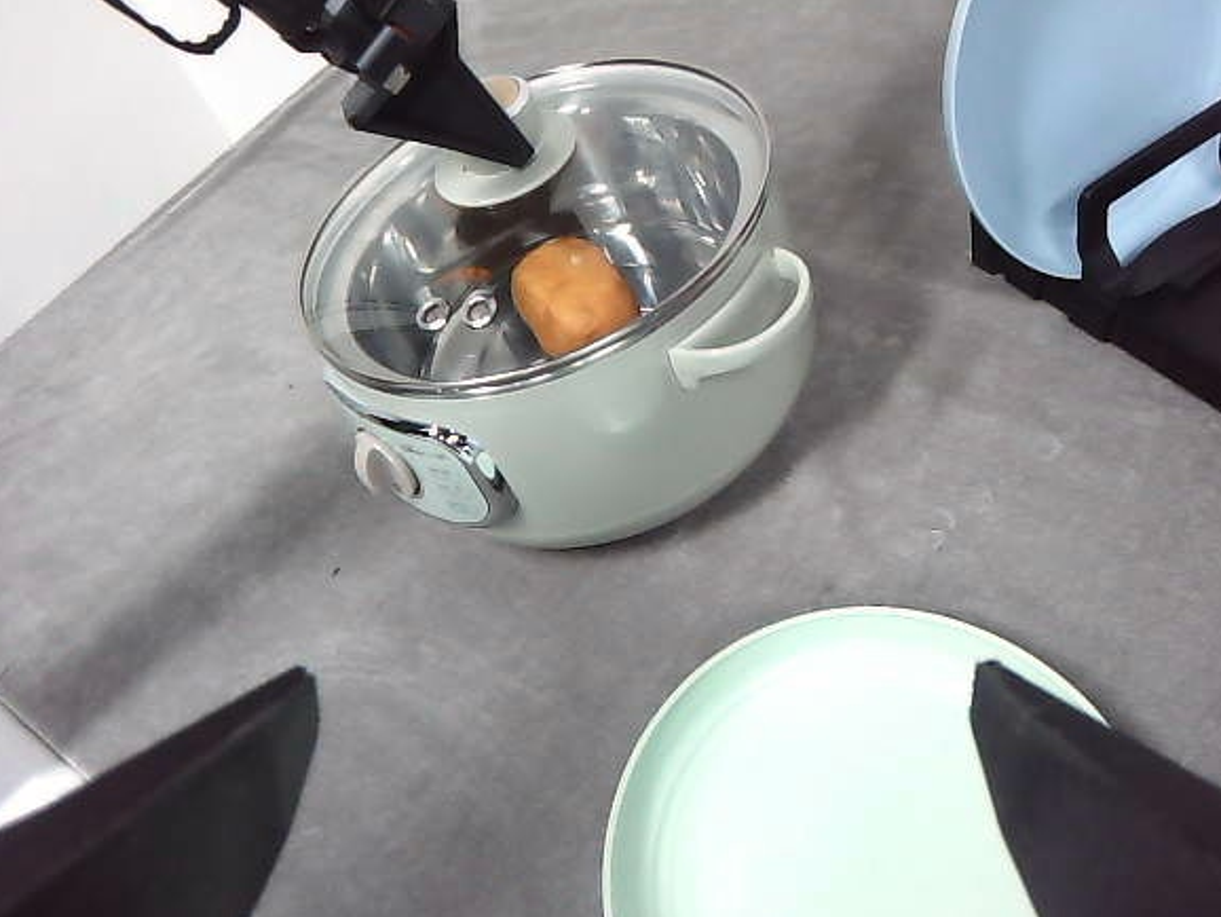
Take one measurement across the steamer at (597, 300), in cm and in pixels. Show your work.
Actual span ≈ 22.2 cm
Edges: (325, 380), (781, 246)
Span in the image = sqrt((781 - 325)^2 + (380 - 246)^2) = 475 px
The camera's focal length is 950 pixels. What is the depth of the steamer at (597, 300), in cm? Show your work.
Depth = focal length * actual span / span in the image = 950 * 22.2 / 475 = 44.4 cm
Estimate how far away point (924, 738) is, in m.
0.384
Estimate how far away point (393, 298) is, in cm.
52.2
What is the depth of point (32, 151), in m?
1.370
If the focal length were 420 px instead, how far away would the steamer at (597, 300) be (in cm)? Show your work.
Depth = focal length * actual span / span in the image = 420 * 22.2 / 475 = 19.6 cm
